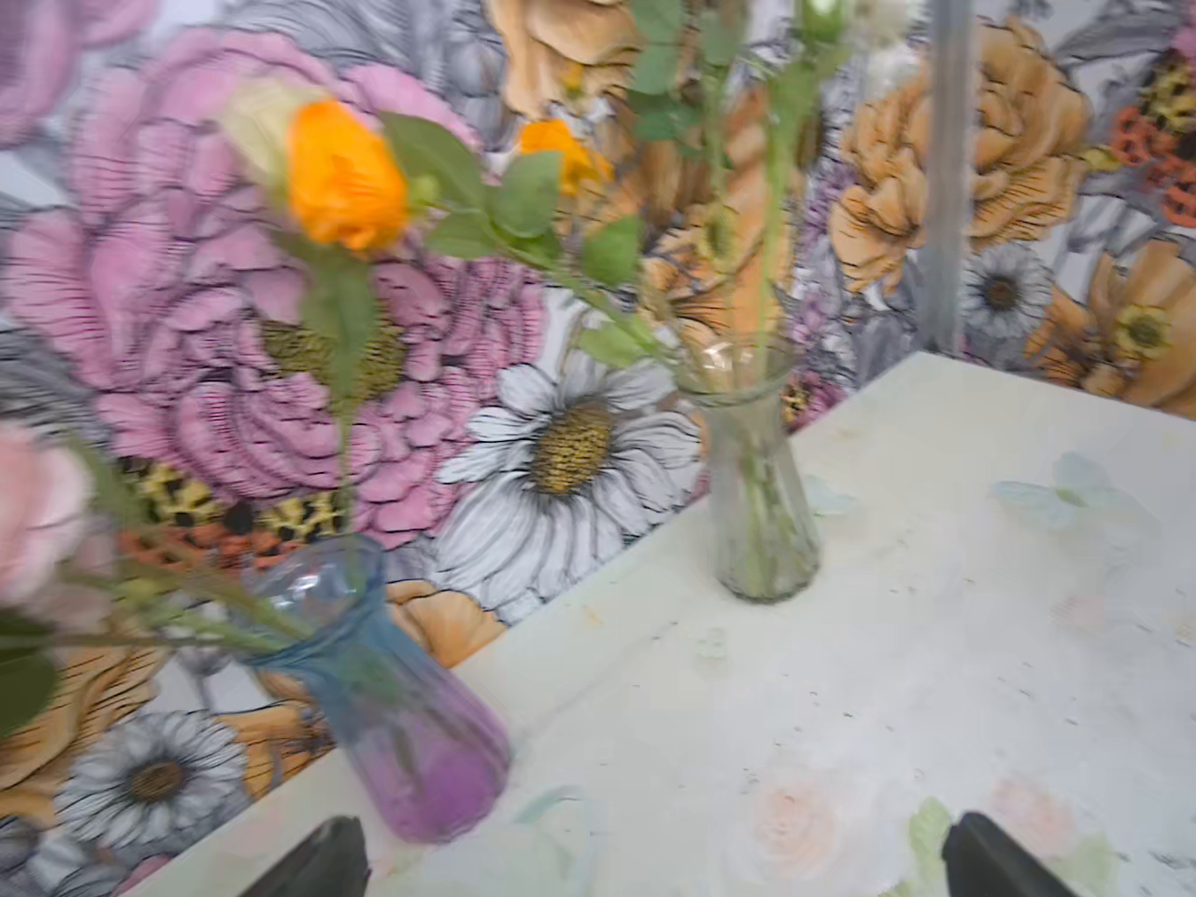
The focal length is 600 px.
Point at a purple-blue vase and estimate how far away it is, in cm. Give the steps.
Pixel: (419, 736)
Edge pixels: (287, 564), (468, 829)
Size in the image = √((468 − 287)² + (829 − 564)²) = 321 px
Actual size ≈ 22.6 cm
Depth = focal length × actual size / size in the image = 600 × 22.6 / 321 = 42.2 cm
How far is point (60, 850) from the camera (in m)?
0.49
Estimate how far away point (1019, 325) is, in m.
0.78
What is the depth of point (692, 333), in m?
0.65
